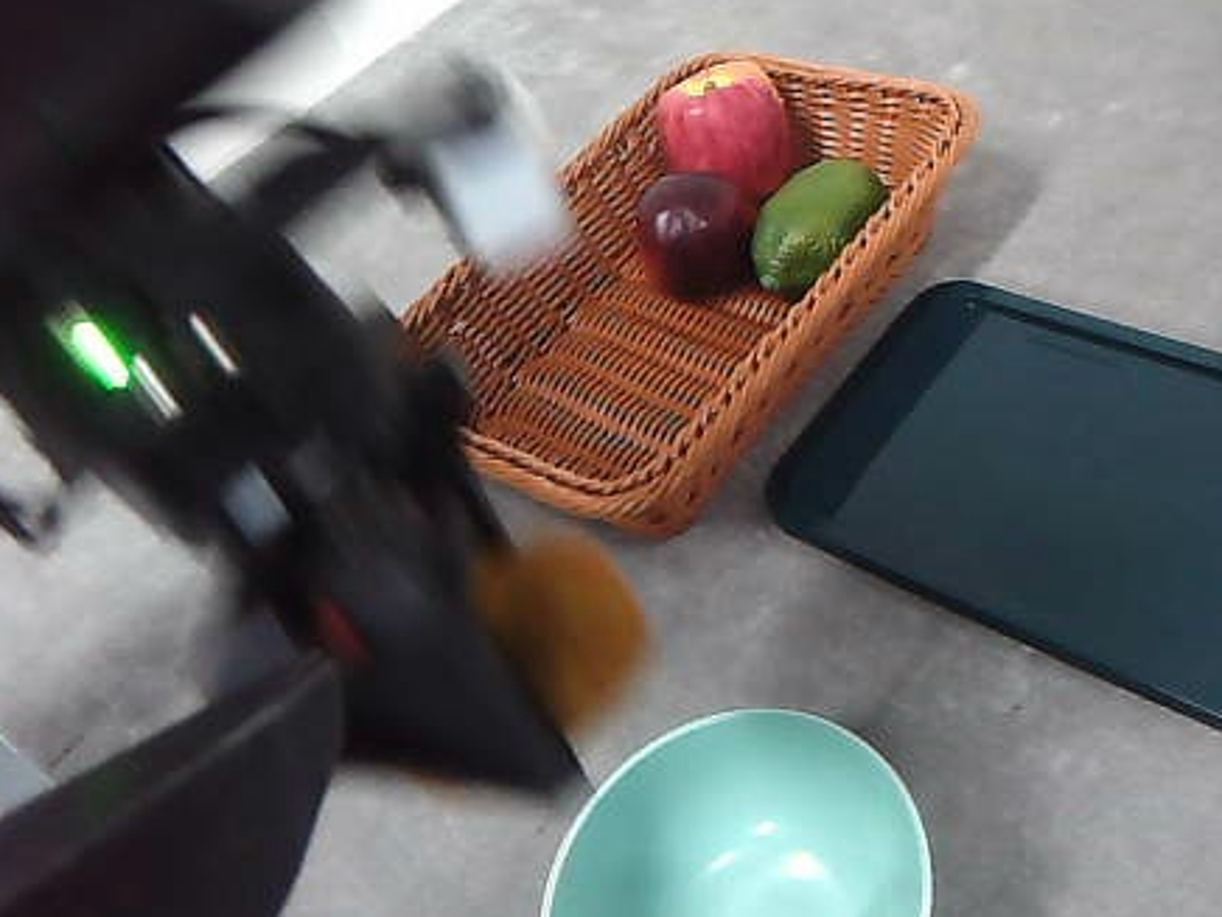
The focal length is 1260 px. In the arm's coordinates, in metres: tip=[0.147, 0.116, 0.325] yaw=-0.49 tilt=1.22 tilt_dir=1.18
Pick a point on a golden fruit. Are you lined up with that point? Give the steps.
Golden fruit: pixel (564, 632)
Where the gripper would land if it went straight down: below the image
Error right in the image ≈ -0.091 m
Error up in the image ≈ 0.113 m
Image right, in the arm's axes = (cos(yaw), sin(yaw)) = (cos(-0.49), sin(-0.49)) = (0.882, -0.471)
Image up, in the arm's axes = (-sin(yaw), cos(yaw)) = (0.471, 0.882)
Move = error right * image right + error up * image up = -0.091 * (0.882, -0.471) + 0.113 * (0.471, 0.882) = (-0.027, 0.143) m
Goal = tip + move = (0.147, 0.116) + (-0.027, 0.143) = (0.120, 0.259) m
Length of the move = sqrt((-0.027)^2 + 0.143^2) = 0.146 m
Lined up (within 0.02 m)? 0.146 >= 0.02, so no
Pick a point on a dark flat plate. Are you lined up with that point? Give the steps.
Dark flat plate: pixel (1144, 503)
Where the gripper would land if it went straight down: below the image
Error right in the image ≈ 0.065 m
Error up in the image ≈ 0.274 m
Image right, in the arm's axes = (cos(yaw), sin(yaw)) = (cos(-0.49), sin(-0.49)) = (0.882, -0.471)
Image up, in the arm's axes = (-sin(yaw), cos(yaw)) = (0.471, 0.882)
Move = error right * image right + error up * image up = 0.065 * (0.882, -0.471) + 0.274 * (0.471, 0.882) = (0.186, 0.211) m
Goal = tip + move = (0.147, 0.116) + (0.186, 0.211) = (0.333, 0.327) m
Length of the move = sqrt(0.186^2 + 0.211^2) = 0.281 m
Lined up (within 0.02 m)? 0.281 >= 0.02, so no
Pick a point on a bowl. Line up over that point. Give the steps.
Bowl: pixel (738, 898)
Where the gripper would land if it went straight down: below the image
Error right in the image ≈ -0.100 m
Error up in the image ≈ 0.132 m
Image right, in the arm's axes = (cos(yaw), sin(yaw)) = (cos(-0.49), sin(-0.49)) = (0.882, -0.471)
Image up, in the arm's axes = (-sin(yaw), cos(yaw)) = (0.471, 0.882)
Move = error right * image right + error up * image up = -0.100 * (0.882, -0.471) + 0.132 * (0.471, 0.882) = (-0.026, 0.164) m
Goal = tip + move = (0.147, 0.116) + (-0.026, 0.164) = (0.121, 0.280) m
Length of the move = sqrt((-0.026)^2 + 0.164^2) = 0.166 m
Lined up to begin with (within 0.02 m)? 0.166 >= 0.02, so no
